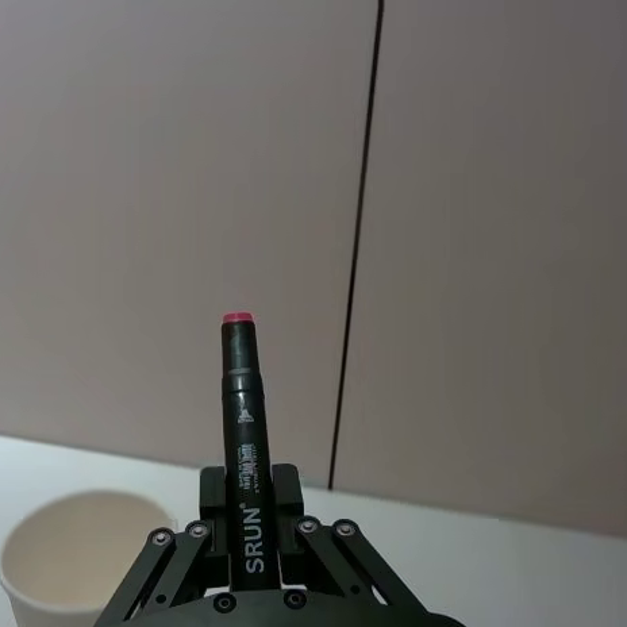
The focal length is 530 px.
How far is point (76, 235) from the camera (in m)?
0.482
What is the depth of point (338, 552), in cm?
14.3
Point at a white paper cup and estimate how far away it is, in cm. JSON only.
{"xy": [64, 561], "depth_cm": 30.0}
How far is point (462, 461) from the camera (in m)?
0.454
